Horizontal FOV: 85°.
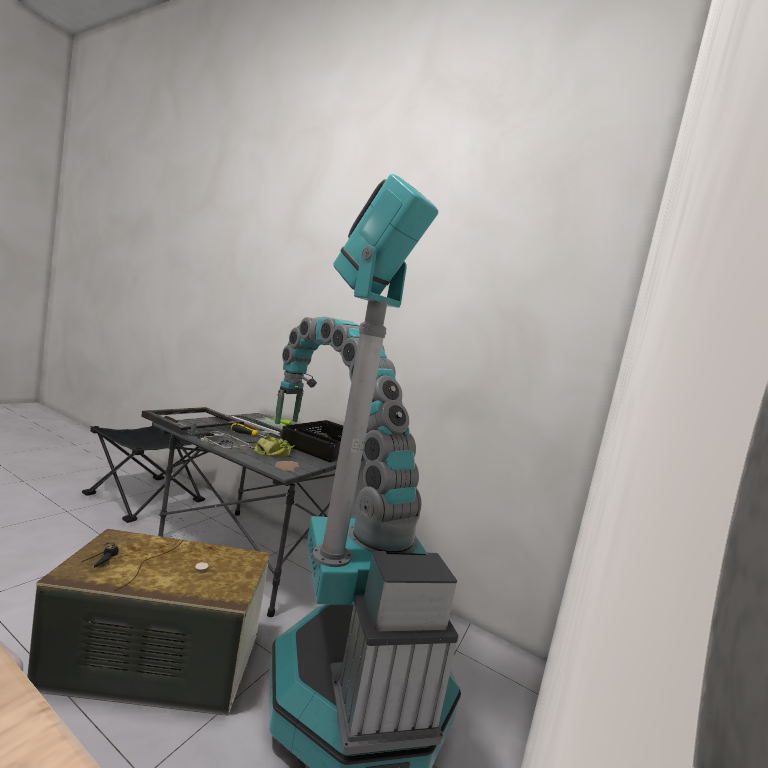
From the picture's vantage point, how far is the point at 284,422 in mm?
1863

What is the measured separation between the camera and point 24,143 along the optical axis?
2760 millimetres

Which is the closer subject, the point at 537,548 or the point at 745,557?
the point at 745,557

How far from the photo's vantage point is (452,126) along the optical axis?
1.533 meters

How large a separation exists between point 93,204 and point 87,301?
0.639 metres

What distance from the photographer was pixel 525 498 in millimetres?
1413

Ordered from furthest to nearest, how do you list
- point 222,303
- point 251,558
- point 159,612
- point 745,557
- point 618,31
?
point 222,303 > point 618,31 > point 251,558 > point 159,612 > point 745,557

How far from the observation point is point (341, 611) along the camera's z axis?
120.0 centimetres

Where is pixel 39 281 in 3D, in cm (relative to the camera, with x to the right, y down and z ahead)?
(-248.3, -73.9, 298.7)

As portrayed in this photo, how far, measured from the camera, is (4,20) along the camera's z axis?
256.0cm

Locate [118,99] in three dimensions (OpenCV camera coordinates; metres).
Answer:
(-1.663, -1.782, 2.596)

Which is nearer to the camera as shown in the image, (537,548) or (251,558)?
(251,558)

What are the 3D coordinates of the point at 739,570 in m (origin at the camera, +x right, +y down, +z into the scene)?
(0.253, 0.133, 0.295)

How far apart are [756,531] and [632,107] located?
1.440 meters

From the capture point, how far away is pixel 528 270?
1.405 m

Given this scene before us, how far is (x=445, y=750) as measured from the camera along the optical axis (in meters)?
1.011

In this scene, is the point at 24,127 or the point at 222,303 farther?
the point at 24,127

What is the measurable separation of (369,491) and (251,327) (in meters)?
1.307

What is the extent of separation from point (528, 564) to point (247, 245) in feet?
6.109

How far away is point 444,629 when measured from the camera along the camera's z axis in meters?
0.856

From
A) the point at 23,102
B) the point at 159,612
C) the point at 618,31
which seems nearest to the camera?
the point at 159,612

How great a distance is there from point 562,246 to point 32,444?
287.7 centimetres

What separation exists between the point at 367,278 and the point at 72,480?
2021mm
